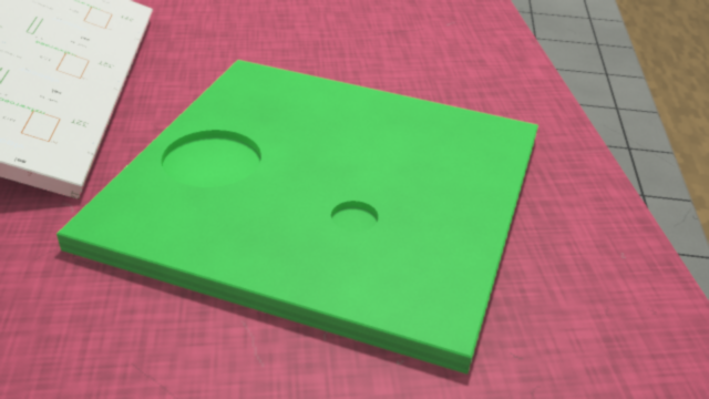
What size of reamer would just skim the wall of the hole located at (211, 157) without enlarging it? About 1.6 inches
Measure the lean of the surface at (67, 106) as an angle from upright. About 68°
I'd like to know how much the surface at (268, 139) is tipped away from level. About 0°
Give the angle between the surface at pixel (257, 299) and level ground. About 89°
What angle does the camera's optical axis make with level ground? About 39°
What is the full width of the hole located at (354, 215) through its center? About 0.7 inches
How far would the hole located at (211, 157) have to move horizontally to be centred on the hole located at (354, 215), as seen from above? About 2.7 inches
